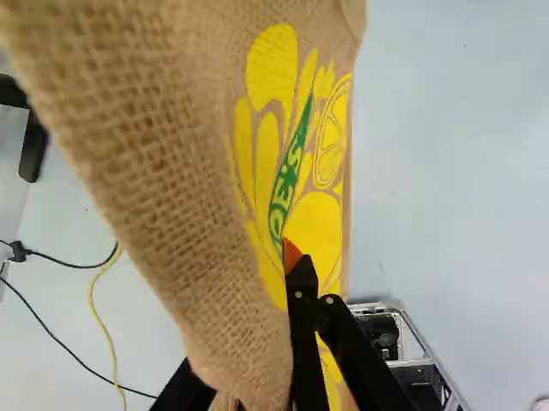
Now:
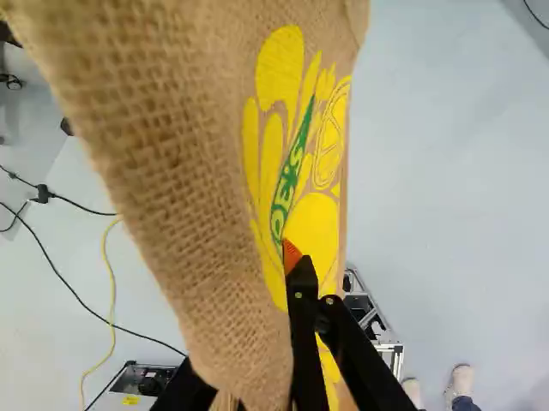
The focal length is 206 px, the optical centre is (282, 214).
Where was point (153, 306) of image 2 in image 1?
[158, 363]
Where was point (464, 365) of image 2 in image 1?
[545, 398]
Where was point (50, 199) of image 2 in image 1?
[27, 256]
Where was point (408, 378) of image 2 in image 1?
out of view
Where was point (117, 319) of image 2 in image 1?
[122, 380]
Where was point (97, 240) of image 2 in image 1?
[83, 296]
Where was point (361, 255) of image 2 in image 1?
[405, 285]
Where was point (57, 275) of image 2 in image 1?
[52, 336]
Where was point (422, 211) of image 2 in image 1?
[485, 219]
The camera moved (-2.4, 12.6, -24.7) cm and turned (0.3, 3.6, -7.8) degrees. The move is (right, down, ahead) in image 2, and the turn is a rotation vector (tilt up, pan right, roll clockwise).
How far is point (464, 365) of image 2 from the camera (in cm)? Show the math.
Match in image 1: (545, 398)
Lens distortion: too large to triangulate
Depth by eye ≈ 114.4 cm
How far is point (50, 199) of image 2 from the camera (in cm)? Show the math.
Match in image 1: (27, 256)
Lens distortion: too large to triangulate
Depth by eye ≈ 117.4 cm
